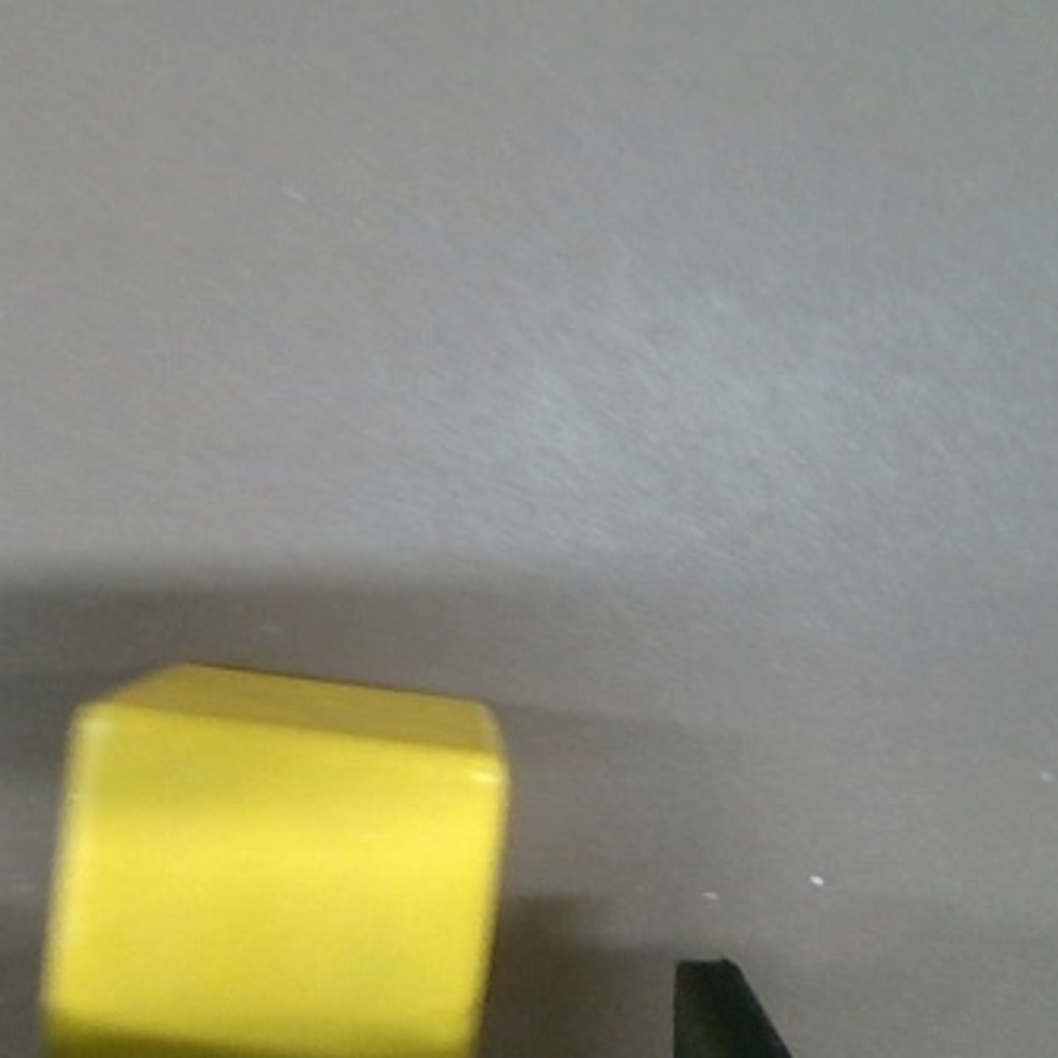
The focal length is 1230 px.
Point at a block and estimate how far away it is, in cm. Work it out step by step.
Location: (278, 856)
Endpoints: (56, 887), (491, 939)
Apparent size = √((491 − 56)² + (939 − 887)²) = 438 px
Physical size ≈ 5.1 cm
Distance = focal length × physical size ÷ apparent size = 1230 × 5.1 ÷ 438 = 14.3 cm
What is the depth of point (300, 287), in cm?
17.8
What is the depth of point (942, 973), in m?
0.177
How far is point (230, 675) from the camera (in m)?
0.174
